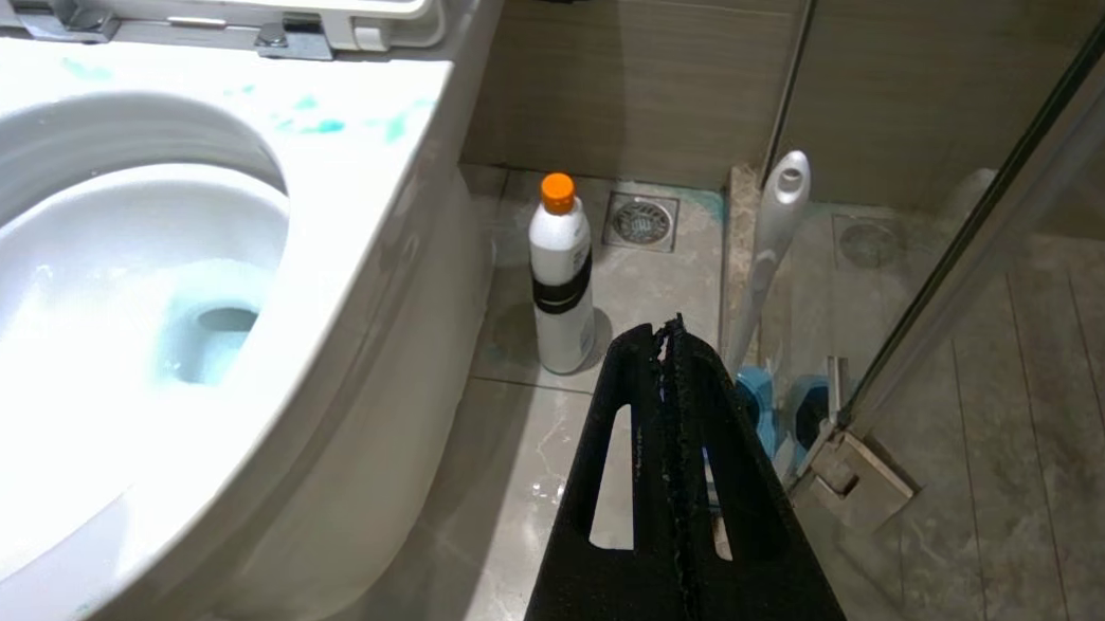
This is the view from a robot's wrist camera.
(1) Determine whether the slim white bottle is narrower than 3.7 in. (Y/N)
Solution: Y
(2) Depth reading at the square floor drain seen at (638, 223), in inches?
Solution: approx. 39.0 in
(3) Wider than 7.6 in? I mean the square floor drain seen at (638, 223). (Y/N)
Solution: N
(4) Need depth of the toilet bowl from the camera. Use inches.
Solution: approx. 23.2 in
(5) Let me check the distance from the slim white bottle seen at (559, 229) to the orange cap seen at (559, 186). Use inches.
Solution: approx. 1.6 in
